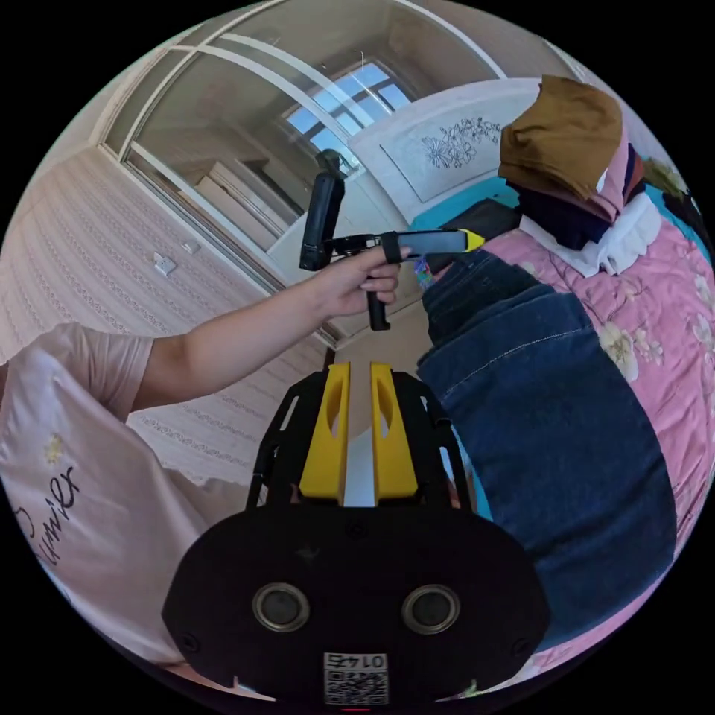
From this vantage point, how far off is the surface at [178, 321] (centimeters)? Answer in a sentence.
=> The z-distance from the camera to the surface at [178, 321] is 75.8 cm.
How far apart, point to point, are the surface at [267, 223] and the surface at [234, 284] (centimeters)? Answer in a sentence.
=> Taking depth into account, the surface at [267, 223] and the surface at [234, 284] are 41.8 cm apart.
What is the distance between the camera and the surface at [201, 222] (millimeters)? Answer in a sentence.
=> The distance from the camera to the surface at [201, 222] is 906 mm.
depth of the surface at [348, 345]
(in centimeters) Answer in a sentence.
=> Relative to the camera, the surface at [348, 345] sits at a depth of 157.0 cm.
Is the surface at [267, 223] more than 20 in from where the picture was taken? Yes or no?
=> Yes
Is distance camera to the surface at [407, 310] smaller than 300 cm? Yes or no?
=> Yes
